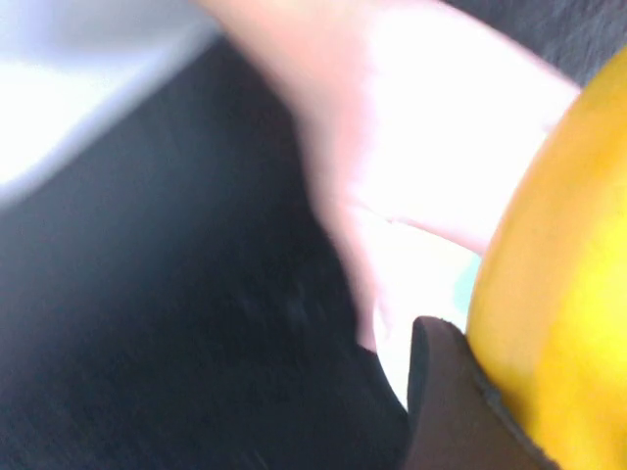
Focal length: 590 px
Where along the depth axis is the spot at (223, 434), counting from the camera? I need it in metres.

Approx. 0.429 m

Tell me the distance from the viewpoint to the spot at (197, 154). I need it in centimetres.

Approx. 44.0 cm

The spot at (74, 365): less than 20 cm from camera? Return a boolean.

False

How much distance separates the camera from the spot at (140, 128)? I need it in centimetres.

Approx. 44.8 cm

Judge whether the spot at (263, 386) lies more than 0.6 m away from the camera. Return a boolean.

False

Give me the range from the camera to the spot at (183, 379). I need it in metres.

Approx. 0.435 m

